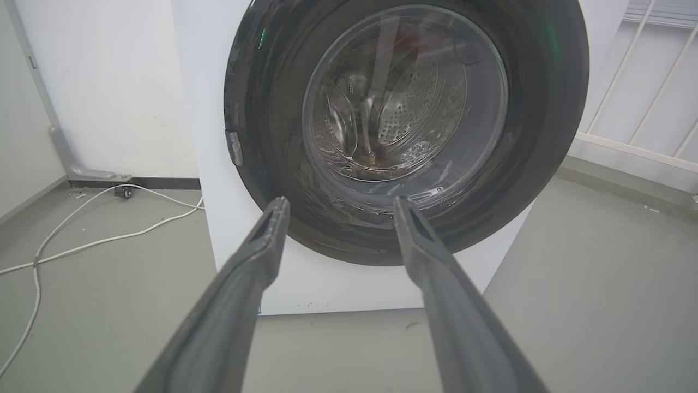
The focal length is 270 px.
Report the depth value at the surface at (73, 66). [m] A rough figure will do. Format: JSON
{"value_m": 0.79}
Report the depth value at the surface at (533, 291). [m] A rough figure will do. Format: JSON
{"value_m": 0.78}
Report the depth value at the surface at (612, 220). [m] A rough figure will do. Format: JSON
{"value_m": 1.16}
Report the depth value at the surface at (130, 192). [m] A rough figure will do. Format: JSON
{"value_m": 1.02}
Report the depth value at the surface at (227, 172). [m] A rough figure will do. Format: JSON
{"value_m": 0.41}
Report the depth value at the surface at (202, 261). [m] A rough figure will do. Format: JSON
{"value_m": 0.78}
For the log: distance between the surface at (73, 66) and the surface at (227, 172)? [m] A rough figure will do. Format: JSON
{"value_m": 0.86}
